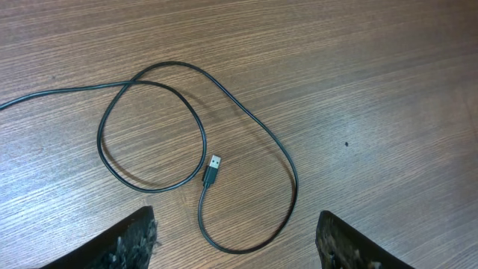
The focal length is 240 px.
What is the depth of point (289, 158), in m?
0.279
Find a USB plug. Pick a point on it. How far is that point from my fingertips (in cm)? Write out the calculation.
Where the fingertips would meet: pixel (236, 220), depth ≈ 9.5 cm
USB plug: pixel (213, 167), depth ≈ 25.5 cm
Forward = object depth - fingertip depth = 25.5 - 9.5 = 16.0 cm
Right of the fingertips ≈ -2.6 cm
Down from the fingertips ≈ 0.0 cm
Straight-line distance = √(forward² + right² + down²) = √(16.0² + (-2.6)² + 0.0²) = 16.2 cm
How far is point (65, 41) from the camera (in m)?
0.242
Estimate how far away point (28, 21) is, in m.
0.236
